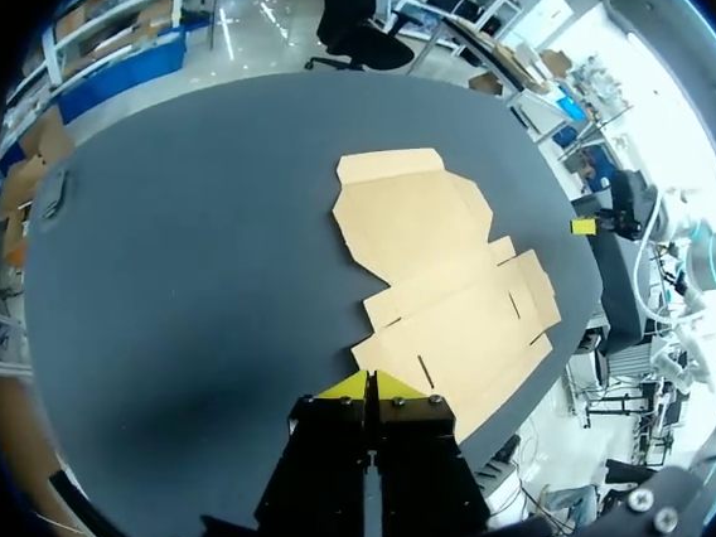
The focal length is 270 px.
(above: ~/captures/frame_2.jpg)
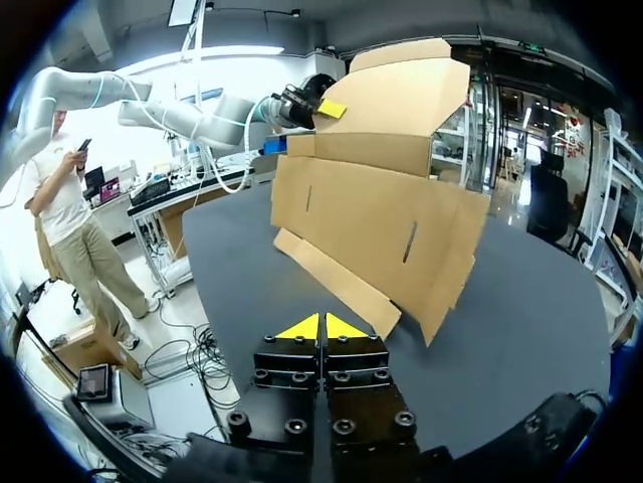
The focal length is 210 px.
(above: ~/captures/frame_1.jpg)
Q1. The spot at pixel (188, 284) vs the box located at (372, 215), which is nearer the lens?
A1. box located at (372, 215)

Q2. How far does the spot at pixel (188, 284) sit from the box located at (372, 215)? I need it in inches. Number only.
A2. 65.8

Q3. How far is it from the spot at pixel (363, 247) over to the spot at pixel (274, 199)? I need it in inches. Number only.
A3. 8.7

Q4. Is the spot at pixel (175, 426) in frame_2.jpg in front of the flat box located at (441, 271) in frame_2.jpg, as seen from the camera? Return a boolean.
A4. True

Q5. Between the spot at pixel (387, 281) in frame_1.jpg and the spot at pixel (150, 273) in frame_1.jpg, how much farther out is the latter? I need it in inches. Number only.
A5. 51.4

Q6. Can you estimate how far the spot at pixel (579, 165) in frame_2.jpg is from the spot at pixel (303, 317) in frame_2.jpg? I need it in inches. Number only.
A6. 155.9

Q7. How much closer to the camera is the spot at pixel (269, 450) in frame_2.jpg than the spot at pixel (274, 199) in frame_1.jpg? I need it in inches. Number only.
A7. 7.7

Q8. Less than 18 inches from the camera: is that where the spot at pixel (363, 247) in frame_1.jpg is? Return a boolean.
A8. True

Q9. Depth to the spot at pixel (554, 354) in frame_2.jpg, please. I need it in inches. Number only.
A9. 14.4

